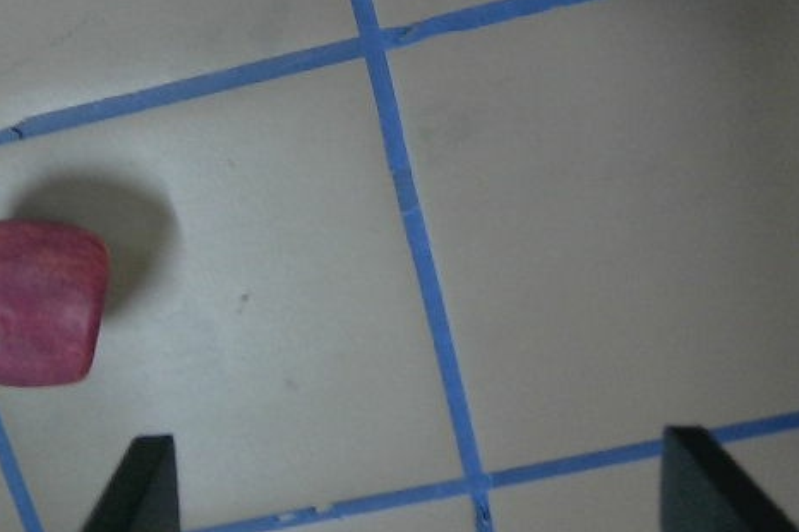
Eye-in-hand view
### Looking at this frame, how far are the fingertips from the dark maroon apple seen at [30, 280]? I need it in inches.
Distance is 10.4 in.

